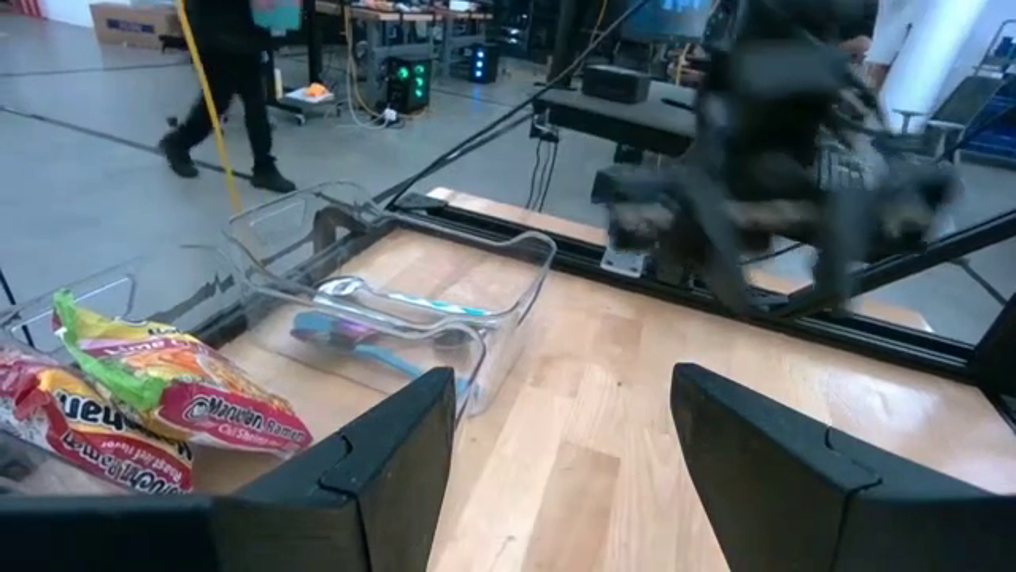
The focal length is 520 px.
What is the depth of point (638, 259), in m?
0.670
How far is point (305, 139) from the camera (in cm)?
362.5
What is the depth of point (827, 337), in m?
0.601
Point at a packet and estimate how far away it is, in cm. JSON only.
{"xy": [175, 383], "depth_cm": 25.9}
